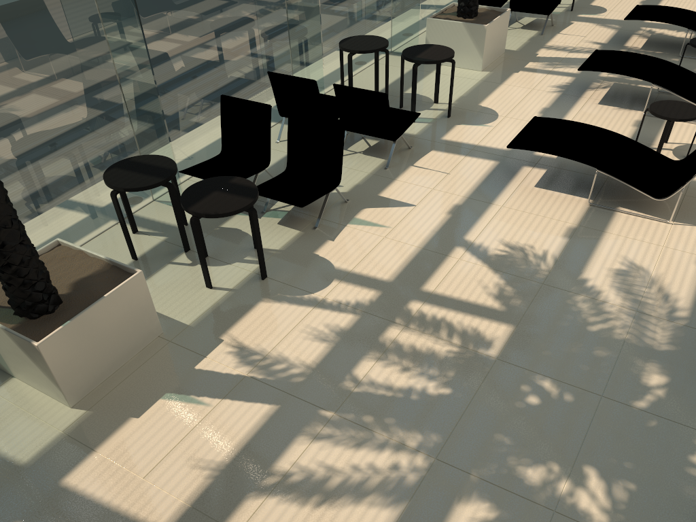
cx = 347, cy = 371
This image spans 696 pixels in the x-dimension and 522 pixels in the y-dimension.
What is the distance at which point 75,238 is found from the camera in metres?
6.01

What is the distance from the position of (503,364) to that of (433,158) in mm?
3619

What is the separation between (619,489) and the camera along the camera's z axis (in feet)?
12.6

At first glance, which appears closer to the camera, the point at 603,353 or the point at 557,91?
the point at 603,353

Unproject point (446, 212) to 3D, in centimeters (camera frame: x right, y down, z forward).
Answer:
(106, -170, 634)

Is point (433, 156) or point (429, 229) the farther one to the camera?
point (433, 156)

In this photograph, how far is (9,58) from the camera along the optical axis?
16.0 ft

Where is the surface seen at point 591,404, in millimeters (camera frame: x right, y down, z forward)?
(1789, 246, 4351)

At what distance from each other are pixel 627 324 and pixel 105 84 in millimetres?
5299

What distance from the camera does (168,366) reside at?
4794 millimetres

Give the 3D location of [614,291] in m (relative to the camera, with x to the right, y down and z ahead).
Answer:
(2.38, -0.71, 5.29)

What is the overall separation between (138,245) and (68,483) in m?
2.93

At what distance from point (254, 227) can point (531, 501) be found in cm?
321

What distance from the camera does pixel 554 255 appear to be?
5711 millimetres

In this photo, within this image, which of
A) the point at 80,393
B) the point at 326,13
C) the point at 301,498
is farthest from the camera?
the point at 326,13

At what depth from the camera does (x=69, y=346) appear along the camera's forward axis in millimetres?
4286

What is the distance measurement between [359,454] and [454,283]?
2133 mm

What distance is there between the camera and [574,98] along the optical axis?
8.43 m

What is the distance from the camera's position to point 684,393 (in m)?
4.40

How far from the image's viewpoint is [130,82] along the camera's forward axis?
18.9 ft

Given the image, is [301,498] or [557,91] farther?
[557,91]

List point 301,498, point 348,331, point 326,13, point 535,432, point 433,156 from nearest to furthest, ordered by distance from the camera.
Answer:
point 301,498
point 535,432
point 348,331
point 433,156
point 326,13

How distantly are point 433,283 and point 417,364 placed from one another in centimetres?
109
